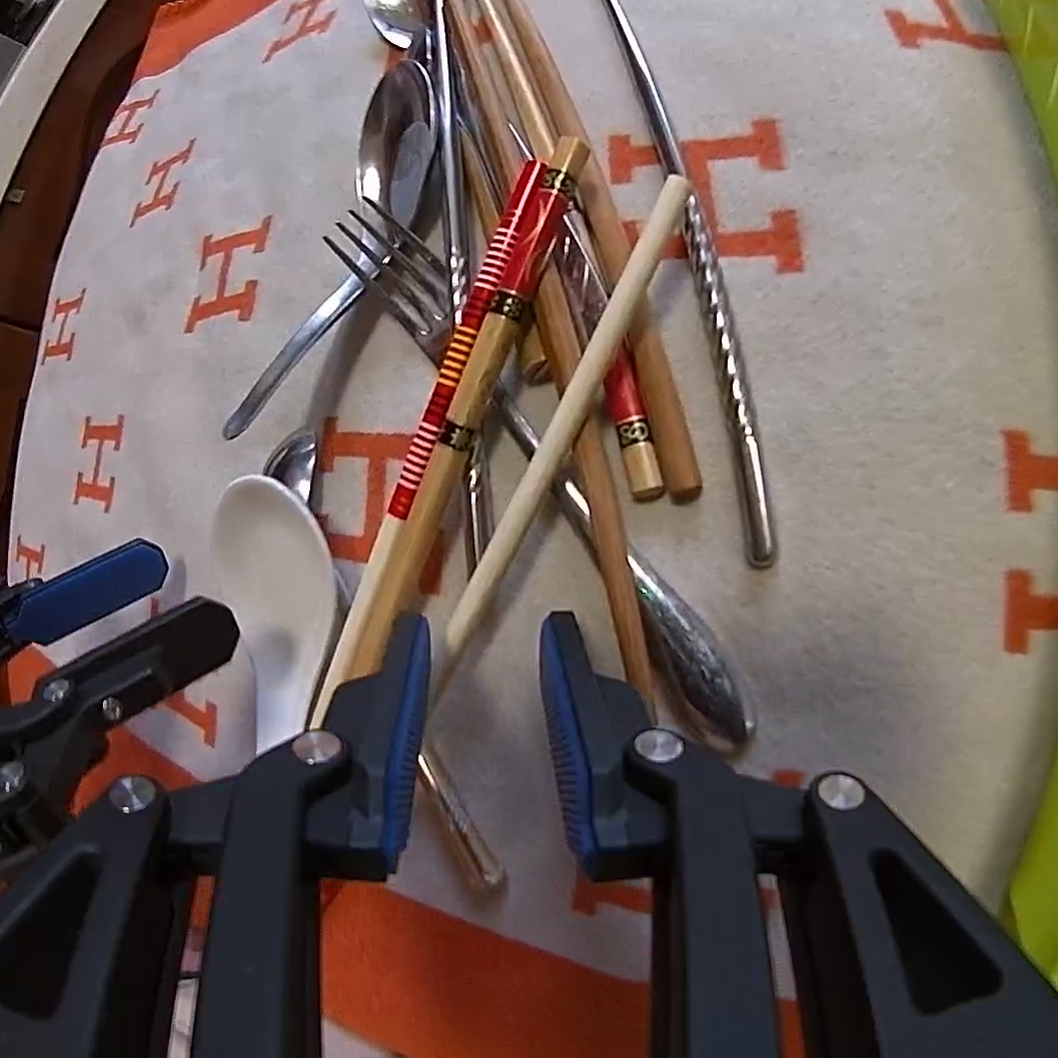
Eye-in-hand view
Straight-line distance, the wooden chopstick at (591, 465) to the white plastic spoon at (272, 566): 89 millimetres.
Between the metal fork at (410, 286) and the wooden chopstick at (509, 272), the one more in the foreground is the wooden chopstick.
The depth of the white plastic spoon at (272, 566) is 156 millimetres.
